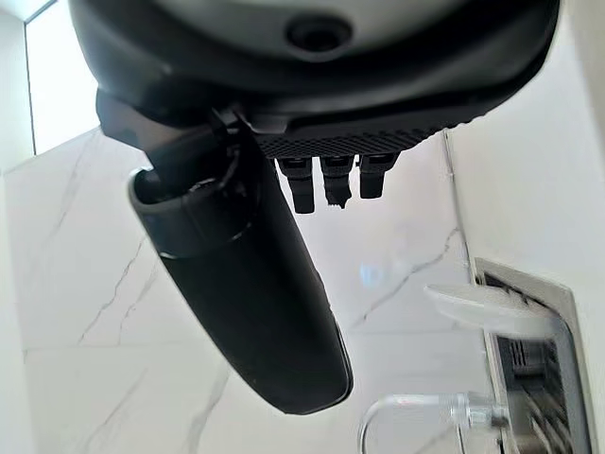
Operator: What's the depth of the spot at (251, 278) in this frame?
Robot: Approximately 63 mm
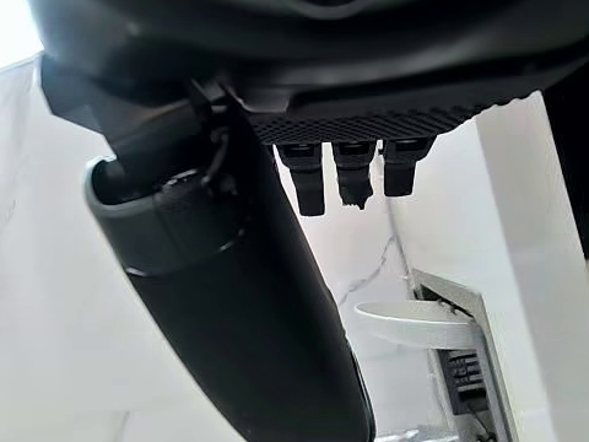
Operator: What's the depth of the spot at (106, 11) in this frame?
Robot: Approximately 45 mm
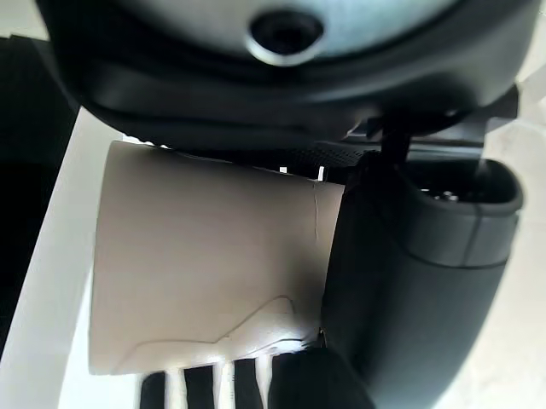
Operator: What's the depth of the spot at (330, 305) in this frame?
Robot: Approximately 79 mm
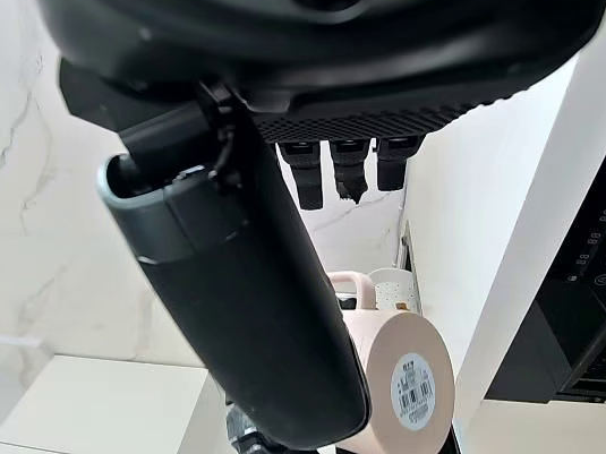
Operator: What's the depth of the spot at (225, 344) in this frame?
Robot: Approximately 68 mm
